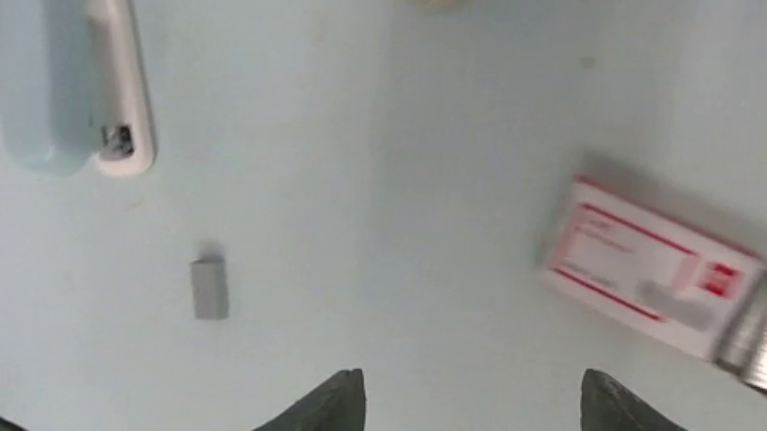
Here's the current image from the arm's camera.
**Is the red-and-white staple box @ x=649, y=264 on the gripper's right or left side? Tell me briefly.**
The answer is right.

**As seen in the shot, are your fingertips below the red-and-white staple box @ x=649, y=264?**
Yes.

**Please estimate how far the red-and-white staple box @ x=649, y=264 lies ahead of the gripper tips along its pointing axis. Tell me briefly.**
I'd say 6.6cm.

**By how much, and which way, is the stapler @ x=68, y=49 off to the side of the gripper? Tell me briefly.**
15.6cm to the left, roughly.

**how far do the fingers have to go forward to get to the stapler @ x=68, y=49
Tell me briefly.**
Close to 15.2cm.

